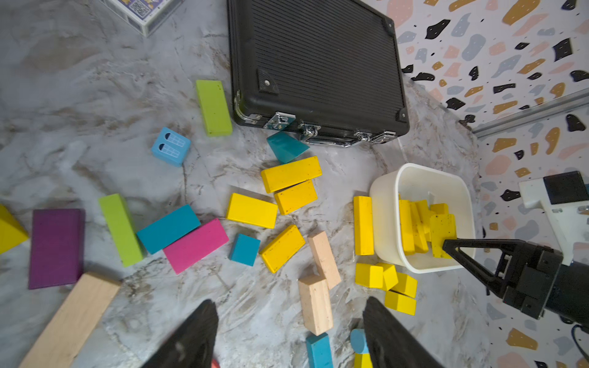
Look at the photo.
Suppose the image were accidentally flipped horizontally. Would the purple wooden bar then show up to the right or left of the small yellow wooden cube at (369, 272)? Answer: right
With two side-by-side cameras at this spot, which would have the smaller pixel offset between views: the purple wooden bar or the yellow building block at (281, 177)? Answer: the yellow building block
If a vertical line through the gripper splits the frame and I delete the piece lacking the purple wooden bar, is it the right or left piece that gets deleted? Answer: right
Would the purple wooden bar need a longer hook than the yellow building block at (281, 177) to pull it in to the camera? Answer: no
